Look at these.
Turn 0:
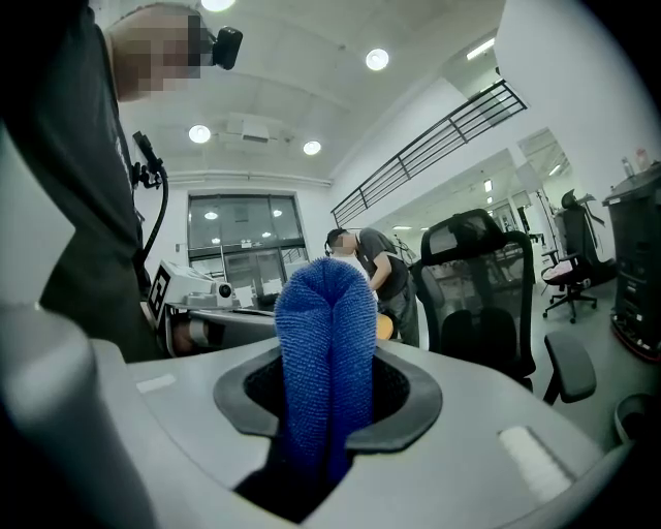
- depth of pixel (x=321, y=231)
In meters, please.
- Approx. 5.32 m
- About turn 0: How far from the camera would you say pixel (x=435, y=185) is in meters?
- Approx. 2.76 m
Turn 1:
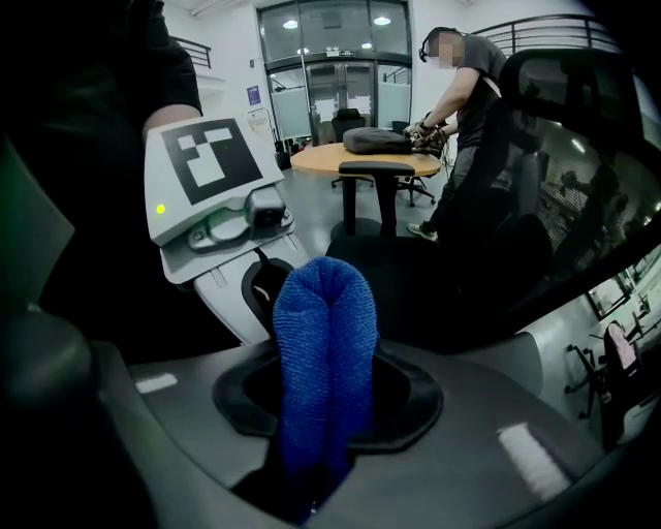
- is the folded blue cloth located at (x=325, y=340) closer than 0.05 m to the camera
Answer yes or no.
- No
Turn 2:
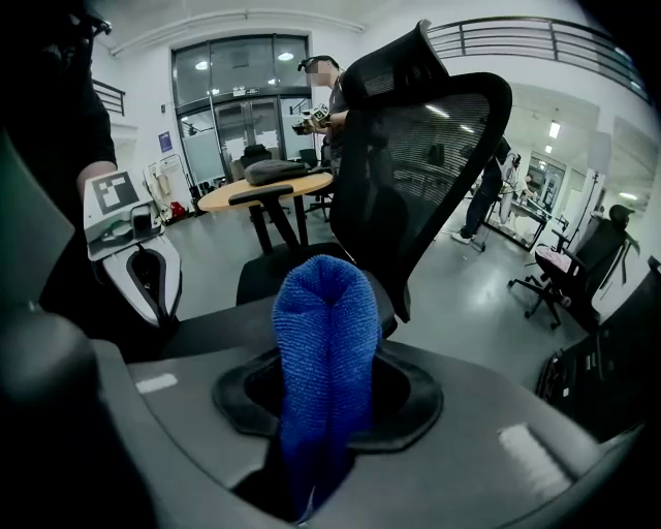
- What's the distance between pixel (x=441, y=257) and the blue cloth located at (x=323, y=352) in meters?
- Approx. 1.82 m
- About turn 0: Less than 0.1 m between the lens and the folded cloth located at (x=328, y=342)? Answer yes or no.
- Yes
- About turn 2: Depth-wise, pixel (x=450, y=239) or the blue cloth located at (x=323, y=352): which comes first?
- The blue cloth located at (x=323, y=352)
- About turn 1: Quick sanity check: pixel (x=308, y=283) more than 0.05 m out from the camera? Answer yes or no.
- Yes
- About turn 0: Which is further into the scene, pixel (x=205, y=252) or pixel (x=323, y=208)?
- Pixel (x=323, y=208)
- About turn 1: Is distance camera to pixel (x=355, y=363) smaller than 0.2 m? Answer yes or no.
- Yes
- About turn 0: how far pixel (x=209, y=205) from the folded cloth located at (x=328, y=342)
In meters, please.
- Approx. 5.62 m
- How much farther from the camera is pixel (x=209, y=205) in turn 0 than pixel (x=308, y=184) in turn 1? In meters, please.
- 1.31 m
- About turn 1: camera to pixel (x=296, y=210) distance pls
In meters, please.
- Approx. 2.07 m
